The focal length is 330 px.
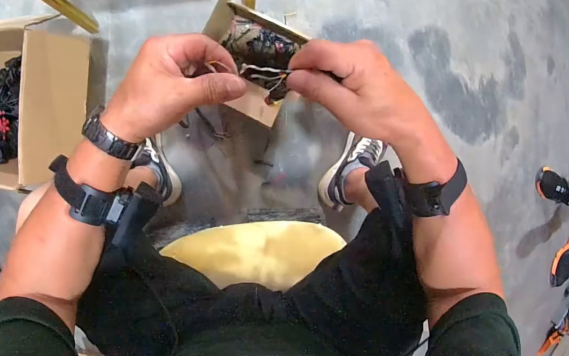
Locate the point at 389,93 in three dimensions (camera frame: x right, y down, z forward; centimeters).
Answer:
(9.0, -6.6, 25.6)

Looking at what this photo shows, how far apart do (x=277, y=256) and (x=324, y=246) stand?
0.085 meters

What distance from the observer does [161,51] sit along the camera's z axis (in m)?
0.239

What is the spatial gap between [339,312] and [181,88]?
1.206 feet

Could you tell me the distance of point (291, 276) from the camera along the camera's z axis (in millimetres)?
539

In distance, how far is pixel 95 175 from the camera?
0.253 meters

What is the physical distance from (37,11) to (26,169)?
53.7cm

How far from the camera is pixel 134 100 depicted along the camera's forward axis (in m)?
0.242

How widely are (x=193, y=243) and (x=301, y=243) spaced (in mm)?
184

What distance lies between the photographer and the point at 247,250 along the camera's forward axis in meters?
0.541

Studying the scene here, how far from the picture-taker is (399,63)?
2.581 ft

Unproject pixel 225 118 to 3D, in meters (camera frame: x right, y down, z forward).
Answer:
(-0.141, -0.144, 0.775)

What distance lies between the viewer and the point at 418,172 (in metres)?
0.288

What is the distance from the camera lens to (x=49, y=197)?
0.247 metres

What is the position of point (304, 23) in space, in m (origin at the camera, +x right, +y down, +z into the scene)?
(0.064, -0.374, 0.748)

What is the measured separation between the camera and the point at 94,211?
0.262 metres
